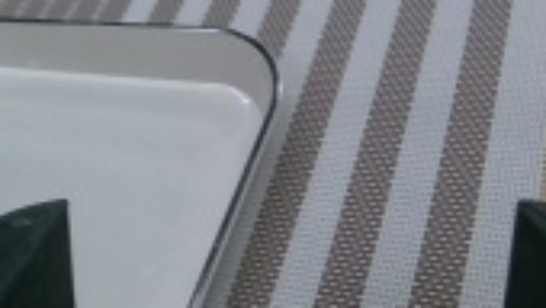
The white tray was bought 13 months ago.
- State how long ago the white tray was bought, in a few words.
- 13 months ago
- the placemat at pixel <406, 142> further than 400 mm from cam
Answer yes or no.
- No.
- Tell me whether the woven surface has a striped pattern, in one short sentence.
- Yes, the woven surface has stripes.
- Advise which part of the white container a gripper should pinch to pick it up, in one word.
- Rim
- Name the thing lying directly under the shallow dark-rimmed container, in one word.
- Mat
